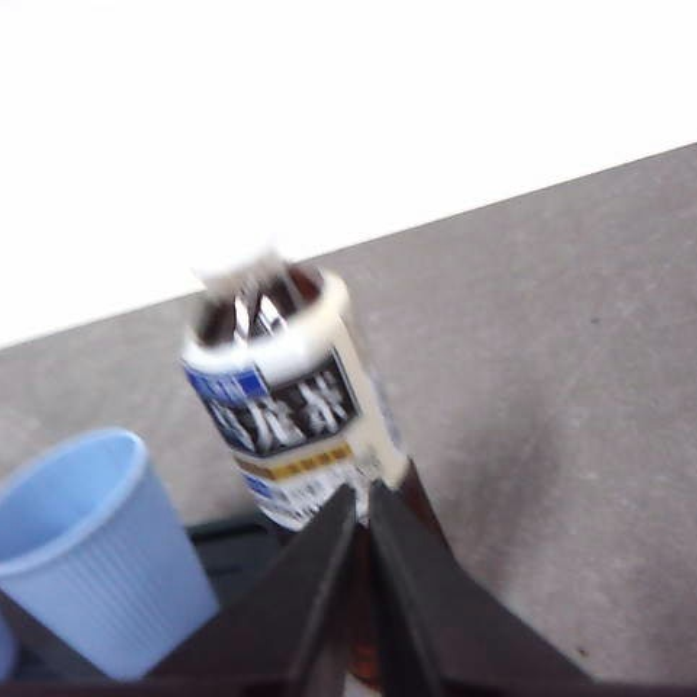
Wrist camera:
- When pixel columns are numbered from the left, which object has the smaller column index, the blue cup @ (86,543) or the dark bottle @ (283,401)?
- the blue cup
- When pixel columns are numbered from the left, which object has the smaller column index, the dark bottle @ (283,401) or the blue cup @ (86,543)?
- the blue cup
